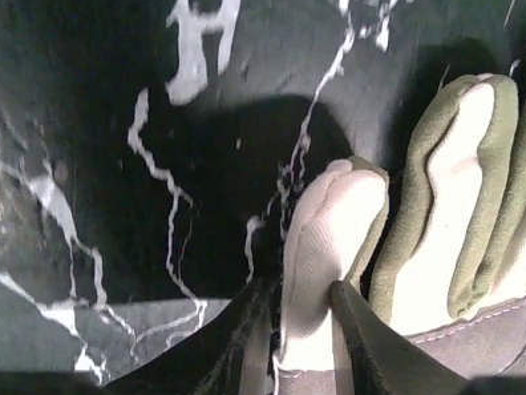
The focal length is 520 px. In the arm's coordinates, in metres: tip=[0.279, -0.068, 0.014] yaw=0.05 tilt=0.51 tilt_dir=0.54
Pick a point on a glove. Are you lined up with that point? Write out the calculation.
Glove: pixel (505, 194)
Spot straight below the gripper: (299, 290)
Gap right in the image ≈ 0.061 m
Gap up in the image ≈ 0.022 m
Image right, in the arm's axes = (cos(yaw), sin(yaw)) = (cos(0.05), sin(0.05)) = (0.999, 0.050)
Image up, in the arm's axes = (-sin(yaw), cos(yaw)) = (-0.050, 0.999)
Move = gap right × image right + gap up × image up = 0.061 × (0.999, 0.050) + 0.022 × (-0.050, 0.999) = (0.060, 0.025) m
Goal = tip + move = (0.279, -0.068) + (0.060, 0.025) = (0.339, -0.043) m
Distance to move = √(0.060² + 0.025²) = 0.065 m
Lined up (within 0.02 m)? 0.065 ≥ 0.02, so no
